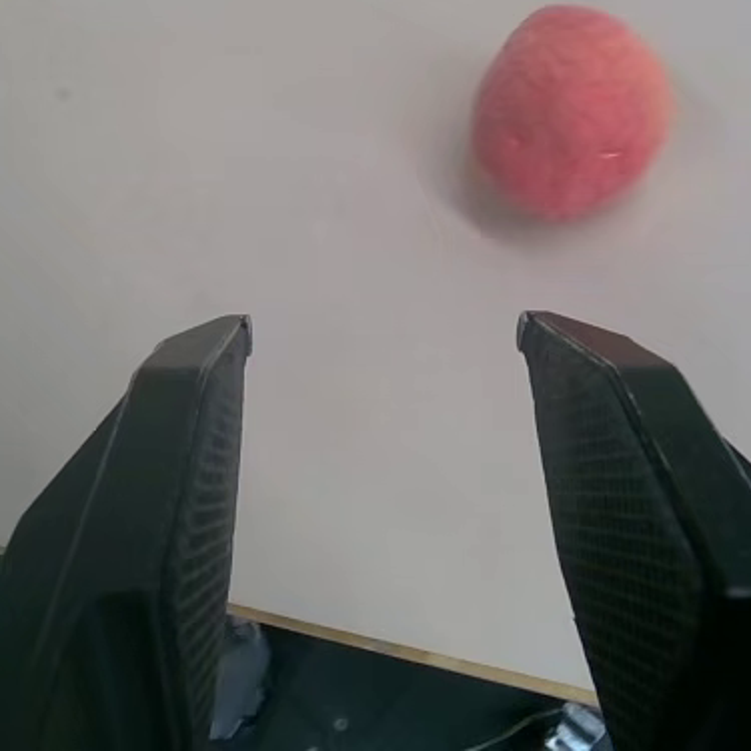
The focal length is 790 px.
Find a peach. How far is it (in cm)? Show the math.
Location: (573, 113)
Edge pixels: (499, 195), (637, 37)
Span in the image = sqrt((637 - 499)**2 + (195 - 37)**2) = 210 px
Physical span ~ 6.0 cm
Distance = focal length * physical span / span in the image = 790 * 6.0 / 210 = 22.6 cm
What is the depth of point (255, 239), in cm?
28.0
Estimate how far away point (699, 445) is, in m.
0.067
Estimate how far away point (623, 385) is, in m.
0.074
